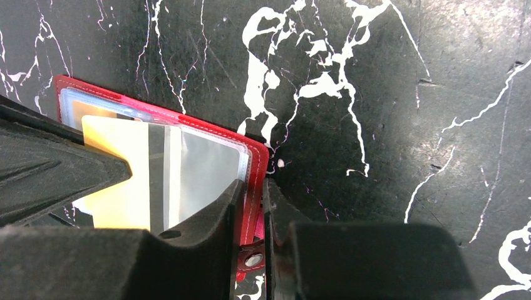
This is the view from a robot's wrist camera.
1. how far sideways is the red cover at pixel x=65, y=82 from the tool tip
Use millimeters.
125 to the left
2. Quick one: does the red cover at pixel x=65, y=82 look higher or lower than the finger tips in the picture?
higher
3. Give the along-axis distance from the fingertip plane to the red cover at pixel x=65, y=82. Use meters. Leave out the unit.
0.070
